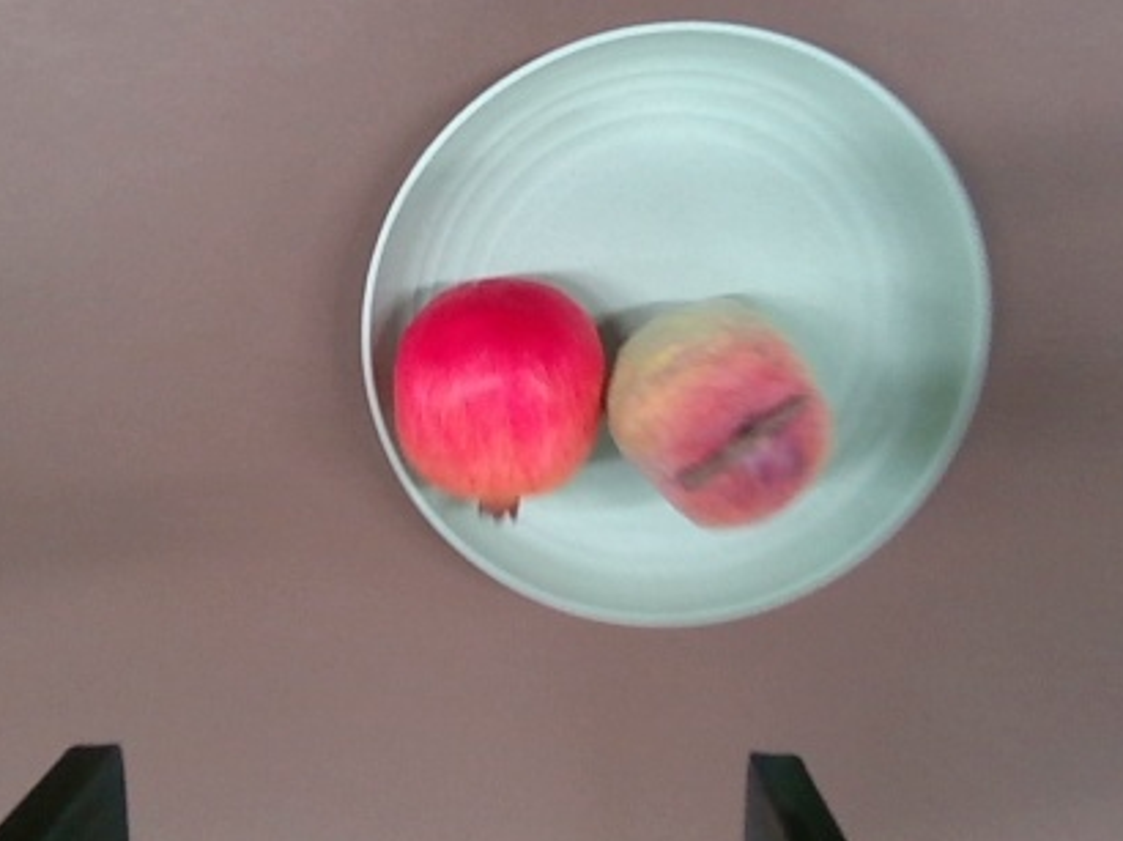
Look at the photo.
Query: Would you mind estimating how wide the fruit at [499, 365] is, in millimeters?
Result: 70 millimeters
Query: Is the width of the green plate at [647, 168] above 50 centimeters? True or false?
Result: false
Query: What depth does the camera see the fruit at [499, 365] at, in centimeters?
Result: 34.8 centimeters
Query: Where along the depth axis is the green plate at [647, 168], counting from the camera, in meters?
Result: 0.388 meters
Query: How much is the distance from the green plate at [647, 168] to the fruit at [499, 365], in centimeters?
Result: 9.9 centimeters
